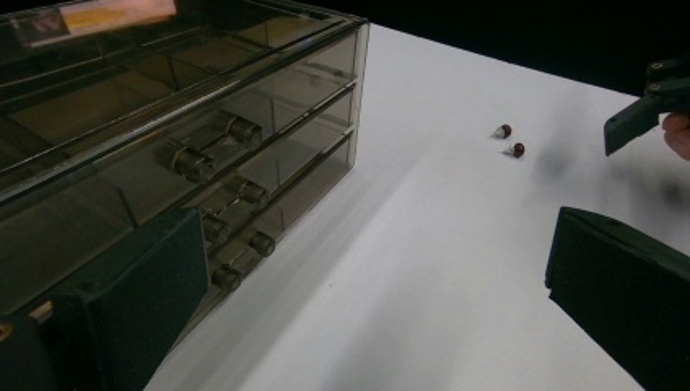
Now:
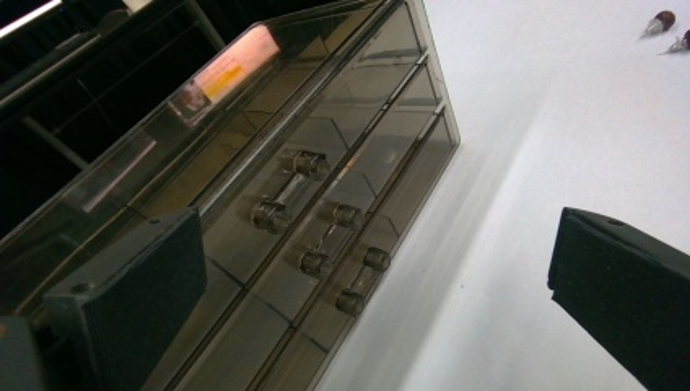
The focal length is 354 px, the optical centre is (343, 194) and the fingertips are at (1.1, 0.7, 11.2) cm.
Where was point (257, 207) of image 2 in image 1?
[181, 153]
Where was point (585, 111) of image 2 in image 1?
[447, 174]
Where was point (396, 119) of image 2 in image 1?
[310, 129]
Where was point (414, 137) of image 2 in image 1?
[319, 150]
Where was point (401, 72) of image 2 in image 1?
[329, 88]
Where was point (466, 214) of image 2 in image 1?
[345, 226]
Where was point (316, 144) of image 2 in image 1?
[251, 117]
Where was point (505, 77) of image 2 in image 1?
[398, 127]
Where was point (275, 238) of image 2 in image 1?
[190, 187]
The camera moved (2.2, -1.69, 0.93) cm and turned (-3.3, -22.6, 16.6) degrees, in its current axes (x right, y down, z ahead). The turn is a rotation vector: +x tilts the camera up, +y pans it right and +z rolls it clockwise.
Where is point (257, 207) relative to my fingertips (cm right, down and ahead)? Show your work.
Same point in image 1: (181, 153)
Lens distortion: small
Without the rotation = (181, 153) rotated by (3.3, 22.6, -16.6) degrees = (321, 162)
Disparity in x = 321 − 257 = 64 px
Pixels from centre = 321 − 343 = -22 px
Depth = (focal length × move right − pixels from centre × move ahead) ÷ disparity = (354 × 2.2 − (-22) × 0.93) ÷ 64 = (778.8 − (-20.46)) ÷ 64 = 799.26 ÷ 64 = 12.5 cm
Right of the camera = (x − centre x) × depth ÷ focal length = (257 − 343) × 12.5 ÷ 354 = -3.0 cm
Down from the camera = (y − centre y) × depth ÷ focal length = (207 − 194) × 12.5 ÷ 354 = 0.5 cm
From the fingertips = (right, down, depth) − fingertips = (-3.0, 0.5, 12.5) − (1.1, 0.7, 11.2) = (-4.1, -0.2, 1.3) cm
Between the fingers? maybe
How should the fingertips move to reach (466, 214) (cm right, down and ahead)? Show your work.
Same point in image 1: (345, 226)
Lens distortion: small
Without the rotation = (345, 226) rotated by (3.3, 22.6, -16.6) degrees = (498, 184)
Disparity in x = 498 − 466 = 32 px
Pixels from centre = 498 − 343 = 155 px
Depth = (focal length × move right − pixels from centre × move ahead) ÷ disparity = (354 × 2.2 − 155 × 0.93) ÷ 32 = (778.8 − 144.15) ÷ 32 = 634.65 ÷ 32 = 19.8 cm
Right of the camera = (x − centre x) × depth ÷ focal length = (466 − 343) × 19.8 ÷ 354 = 6.9 cm
Down from the camera = (y − centre y) × depth ÷ focal length = (214 − 194) × 19.8 ÷ 354 = 1.1 cm
From the fingertips = (right, down, depth) − fingertips = (6.9, 1.1, 19.8) − (1.1, 0.7, 11.2) = (5.8, 0.4, 8.6) cm
Between the fingers? no
